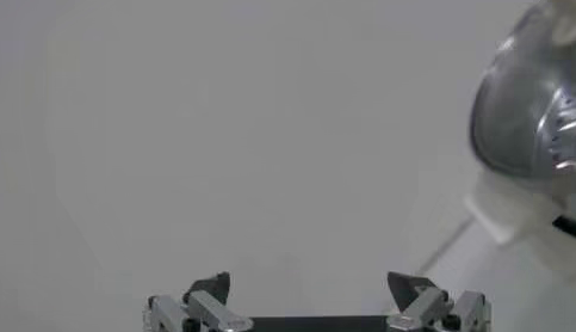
Prompt: How far apart, point to point, are the point @ (525, 125) and point (545, 65)?
Response: 6.3 centimeters.

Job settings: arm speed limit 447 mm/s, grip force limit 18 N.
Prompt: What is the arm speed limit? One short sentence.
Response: The arm speed limit is 447 mm/s.

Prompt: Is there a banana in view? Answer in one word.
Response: No

Prompt: In this picture, how far from the camera is point (476, 215)?
Response: 30.8 centimeters.

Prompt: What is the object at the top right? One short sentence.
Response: It is a shiny, rounded metal object that looks like a bowl or colander.

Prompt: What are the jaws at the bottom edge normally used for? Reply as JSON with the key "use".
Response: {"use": "gripping and holding objects"}

